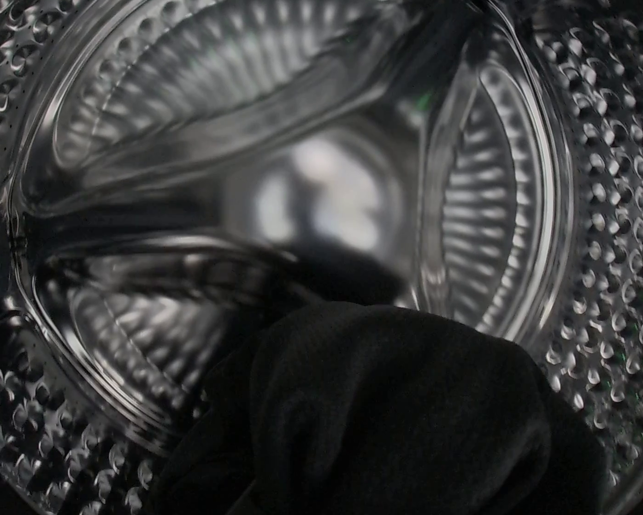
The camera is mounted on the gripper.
Does the surface at (186, 102) lie farther from the camera than the surface at (486, 275)? (yes/no) No
Tell me the distance from the viewpoint to the surface at (403, 145). The camera is 13.5 cm from the surface at (403, 145).
Find out if the surface at (293, 199) is farther than 20 cm from the camera
(yes/no) No
Give the depth of the surface at (129, 204) relative to the camera. The depth is 12.4 cm.
